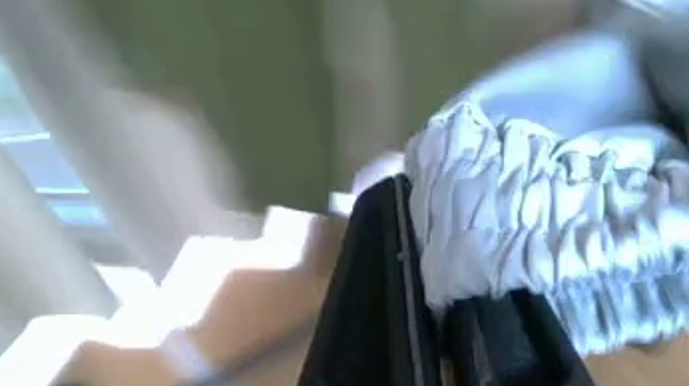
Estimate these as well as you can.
> From where this photo was taken, how far away is the point at <116, 285>?
Options: 0.870 m | 0.450 m
0.870 m
> From where this photo was taken, how far away is the point at <255, 313>?
Options: 0.969 m | 1.737 m
0.969 m
> From where this photo was taken, how far away is the point at <50, 144>?
Options: 0.699 m | 1.197 m
0.699 m
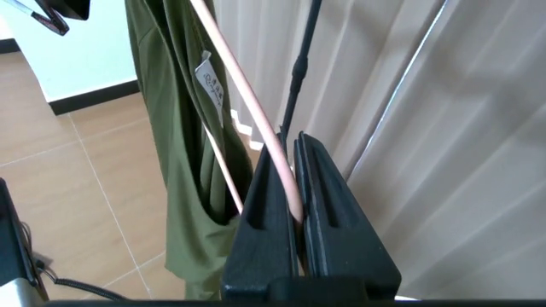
> From where this photo was taken, how far away is the point at <70, 51>?
Options: 0.415 m | 0.228 m | 0.753 m | 1.368 m
1.368 m
> From where this photo was taken, how far away is the point at <327, 31>?
Options: 0.718 m | 1.326 m | 2.449 m | 0.389 m
0.718 m
> From where this photo was taken, how far away is the point at <505, 257>?
Options: 3.031 m | 0.676 m | 1.432 m
0.676 m
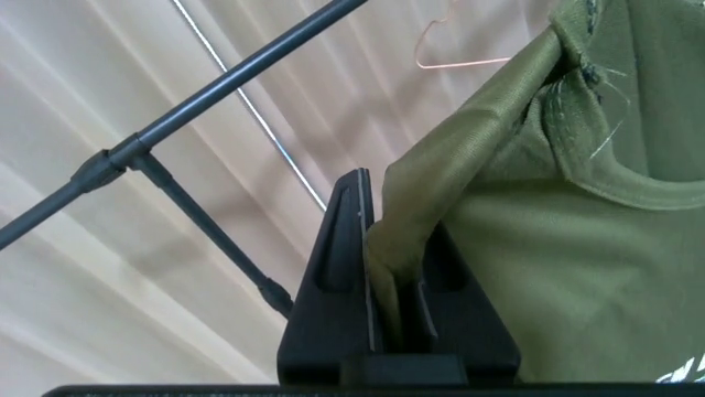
> From where this photo was taken, how far away is the point at <97, 228>?
Options: 0.955 m | 0.404 m | 0.621 m
0.621 m
> From where this photo was taken, how far away is the point at <153, 234>?
Options: 0.410 m | 0.652 m
0.652 m
> From where this photo was taken, how far away is the point at <164, 268>?
Options: 2.926 m | 0.694 m | 6.007 m | 1.426 m
0.694 m
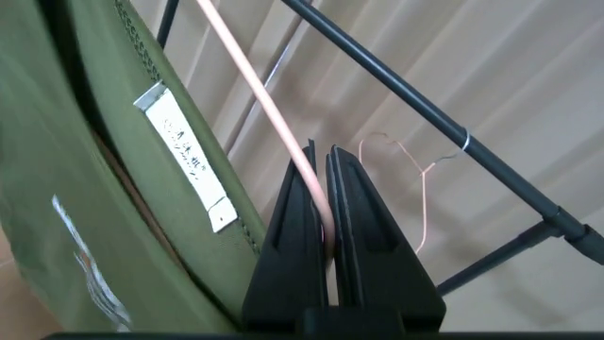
> From where this photo was taken, how far away is the point at <566, 322>?
Options: 1.432 m | 0.363 m | 0.721 m
0.721 m
> From where this photo was taken, how far away is the point at <348, 140>?
Options: 3.309 m | 1.203 m | 0.726 m | 1.995 m
0.726 m
> From where this photo was taken, how far away is the point at <510, 131>?
Options: 0.987 m | 0.200 m | 0.580 m | 0.341 m
0.580 m
